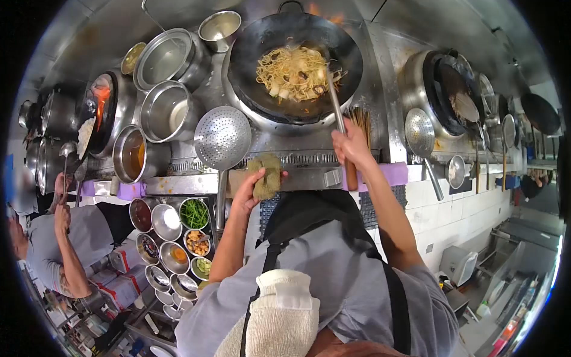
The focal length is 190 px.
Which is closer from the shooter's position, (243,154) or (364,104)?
(243,154)

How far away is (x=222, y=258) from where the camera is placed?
423 millimetres

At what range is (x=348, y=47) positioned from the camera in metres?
0.499

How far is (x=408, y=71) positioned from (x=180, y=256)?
53.79 inches

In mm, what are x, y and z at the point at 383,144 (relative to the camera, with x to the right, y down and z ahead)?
(419, -144, 706)

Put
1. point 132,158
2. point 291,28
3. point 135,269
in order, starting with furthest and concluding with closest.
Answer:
point 135,269 → point 132,158 → point 291,28

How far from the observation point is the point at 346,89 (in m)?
0.531

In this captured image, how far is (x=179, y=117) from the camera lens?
2.249 ft

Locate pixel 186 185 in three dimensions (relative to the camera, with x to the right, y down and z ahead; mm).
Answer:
(-394, 30, 658)

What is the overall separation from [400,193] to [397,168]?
91.5cm

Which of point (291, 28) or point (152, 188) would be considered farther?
point (152, 188)

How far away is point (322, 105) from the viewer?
0.550m

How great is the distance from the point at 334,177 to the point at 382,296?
1.548 feet

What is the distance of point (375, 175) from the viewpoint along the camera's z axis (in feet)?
1.249

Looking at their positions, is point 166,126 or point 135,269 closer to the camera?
point 166,126

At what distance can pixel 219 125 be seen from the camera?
2.219 ft

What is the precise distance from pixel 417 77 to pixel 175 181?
46.61 inches

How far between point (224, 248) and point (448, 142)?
3.835ft

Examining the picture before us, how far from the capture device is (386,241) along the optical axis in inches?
14.92

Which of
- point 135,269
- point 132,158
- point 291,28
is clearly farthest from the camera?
point 135,269

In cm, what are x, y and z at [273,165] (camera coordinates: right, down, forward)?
(-3.4, -3.7, 52.9)

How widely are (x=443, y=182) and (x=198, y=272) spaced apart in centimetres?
213.2

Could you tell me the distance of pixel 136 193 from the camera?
2.017ft
